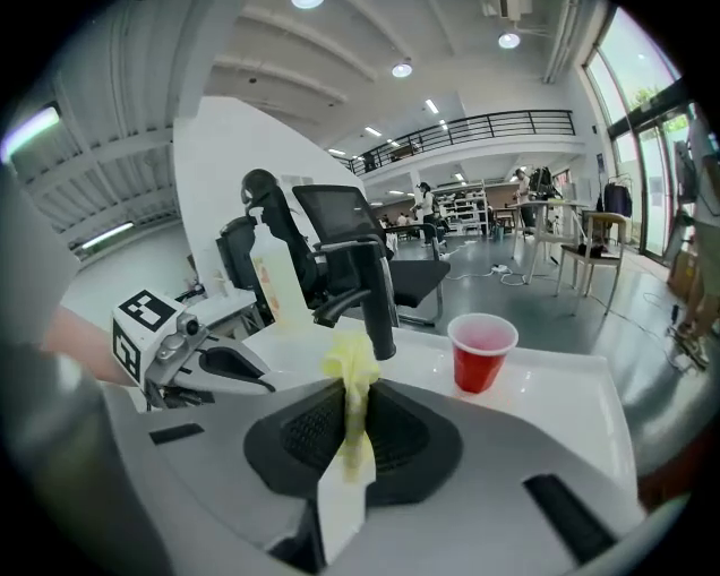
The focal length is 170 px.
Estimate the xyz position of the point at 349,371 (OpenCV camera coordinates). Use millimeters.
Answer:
(-6, 47, 89)

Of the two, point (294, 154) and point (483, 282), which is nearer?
point (483, 282)

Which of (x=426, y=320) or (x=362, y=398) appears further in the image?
(x=426, y=320)

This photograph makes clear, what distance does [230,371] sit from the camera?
16.8 centimetres

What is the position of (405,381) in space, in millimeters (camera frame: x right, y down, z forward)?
(63, 128, 210)

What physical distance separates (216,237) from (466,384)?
218.0 cm

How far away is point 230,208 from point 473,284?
2783mm

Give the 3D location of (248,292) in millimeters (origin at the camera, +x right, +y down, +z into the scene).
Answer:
(-651, 22, 896)

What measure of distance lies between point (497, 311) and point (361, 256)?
4.369ft

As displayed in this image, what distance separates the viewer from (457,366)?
162mm

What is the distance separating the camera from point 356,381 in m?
0.086

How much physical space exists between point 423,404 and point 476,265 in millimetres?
2499

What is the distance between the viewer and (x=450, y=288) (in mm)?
1606

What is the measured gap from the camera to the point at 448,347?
23.8 centimetres

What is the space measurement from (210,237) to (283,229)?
4.031 ft

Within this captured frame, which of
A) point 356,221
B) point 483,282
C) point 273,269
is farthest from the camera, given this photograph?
point 483,282

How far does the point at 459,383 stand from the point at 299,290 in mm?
371

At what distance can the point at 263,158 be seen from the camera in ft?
6.673

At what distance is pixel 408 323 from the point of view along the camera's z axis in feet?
3.936

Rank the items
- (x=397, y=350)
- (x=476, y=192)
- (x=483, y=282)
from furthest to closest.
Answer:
1. (x=476, y=192)
2. (x=483, y=282)
3. (x=397, y=350)

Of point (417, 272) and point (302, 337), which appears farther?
point (417, 272)

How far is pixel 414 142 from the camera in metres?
4.582

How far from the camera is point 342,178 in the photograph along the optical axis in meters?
3.523
